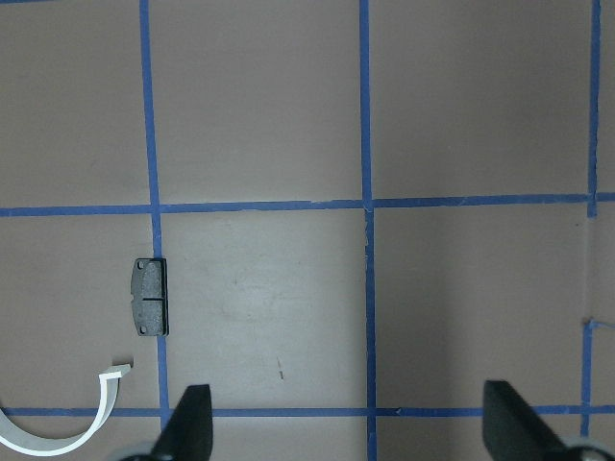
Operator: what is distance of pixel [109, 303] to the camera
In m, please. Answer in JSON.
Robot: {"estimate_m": 0.516}
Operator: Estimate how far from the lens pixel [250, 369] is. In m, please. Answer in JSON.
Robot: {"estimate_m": 0.516}
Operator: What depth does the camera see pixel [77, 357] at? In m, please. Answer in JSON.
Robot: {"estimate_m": 0.523}
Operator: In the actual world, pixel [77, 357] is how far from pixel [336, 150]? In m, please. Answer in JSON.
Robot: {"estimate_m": 0.387}
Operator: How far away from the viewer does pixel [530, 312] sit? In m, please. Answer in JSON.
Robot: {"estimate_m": 0.497}
